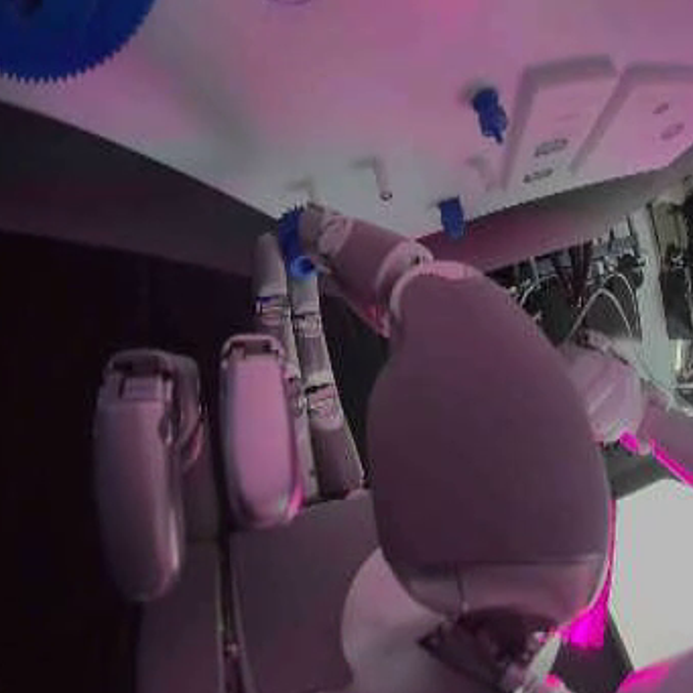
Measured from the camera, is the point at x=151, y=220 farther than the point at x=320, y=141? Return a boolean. true
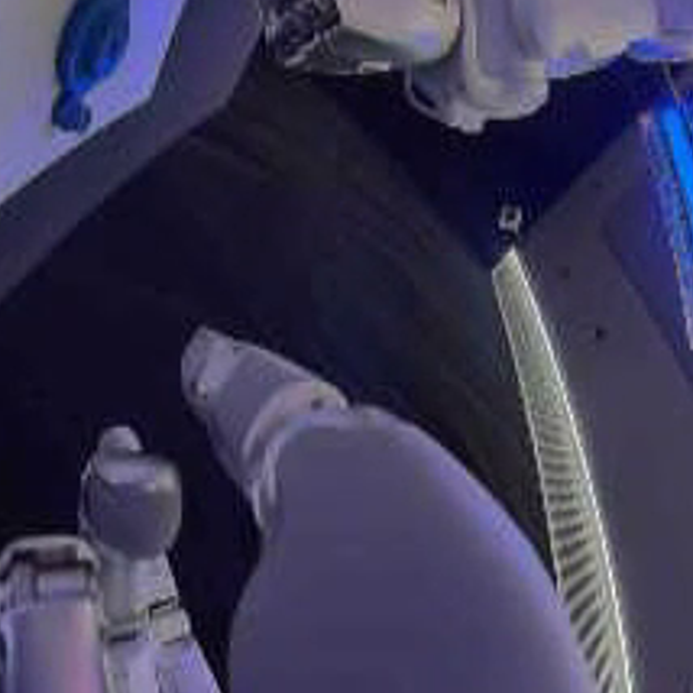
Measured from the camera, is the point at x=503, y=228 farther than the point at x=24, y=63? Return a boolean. true
